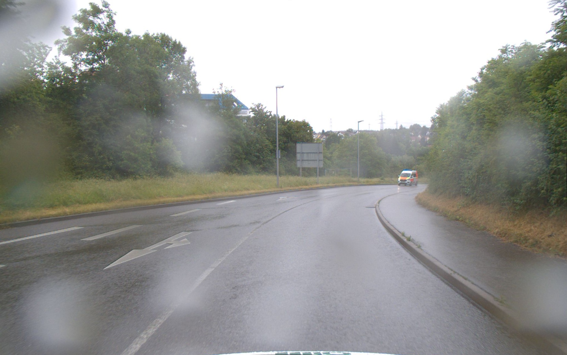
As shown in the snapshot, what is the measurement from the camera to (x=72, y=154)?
28.1 metres

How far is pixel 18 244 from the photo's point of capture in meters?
9.75

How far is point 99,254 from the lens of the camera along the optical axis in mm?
8762

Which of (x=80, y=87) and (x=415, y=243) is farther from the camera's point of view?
(x=80, y=87)

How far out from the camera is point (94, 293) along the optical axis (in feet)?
19.9

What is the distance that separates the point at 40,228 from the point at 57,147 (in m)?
17.3

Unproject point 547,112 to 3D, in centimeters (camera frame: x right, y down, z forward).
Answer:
(682, -155, 1256)

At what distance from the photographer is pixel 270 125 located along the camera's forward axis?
71.9 m

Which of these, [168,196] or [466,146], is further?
[168,196]

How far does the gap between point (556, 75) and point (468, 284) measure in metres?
8.26

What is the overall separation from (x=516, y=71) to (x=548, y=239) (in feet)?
23.3

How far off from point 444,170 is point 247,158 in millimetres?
45189

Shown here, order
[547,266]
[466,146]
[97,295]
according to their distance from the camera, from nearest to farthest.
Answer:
[97,295], [547,266], [466,146]

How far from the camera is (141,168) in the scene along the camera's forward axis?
2953 cm

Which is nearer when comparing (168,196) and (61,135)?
(168,196)

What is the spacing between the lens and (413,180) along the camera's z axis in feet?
245

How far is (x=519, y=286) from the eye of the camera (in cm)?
632

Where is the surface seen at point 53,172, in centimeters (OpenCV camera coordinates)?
(-1273, -13, 2588)

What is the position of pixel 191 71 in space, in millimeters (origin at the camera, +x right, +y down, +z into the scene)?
(-10668, -10852, 52753)

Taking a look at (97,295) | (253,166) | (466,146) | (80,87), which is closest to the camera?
(97,295)

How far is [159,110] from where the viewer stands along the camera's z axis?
49.0m

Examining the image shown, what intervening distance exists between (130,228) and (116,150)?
58.5 ft

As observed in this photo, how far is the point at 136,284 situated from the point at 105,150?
24145 mm
